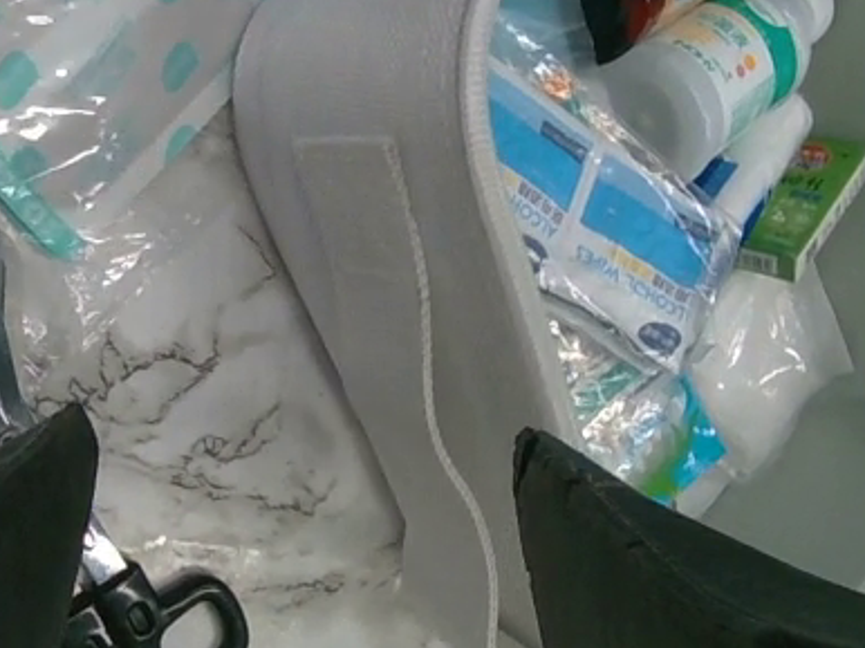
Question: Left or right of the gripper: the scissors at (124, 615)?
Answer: Left.

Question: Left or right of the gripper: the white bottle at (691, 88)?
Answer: Right.

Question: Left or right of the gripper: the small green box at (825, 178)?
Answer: Right.

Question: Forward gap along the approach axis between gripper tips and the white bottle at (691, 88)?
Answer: 13 centimeters.

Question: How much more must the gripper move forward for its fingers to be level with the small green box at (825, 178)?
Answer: 16 centimeters.

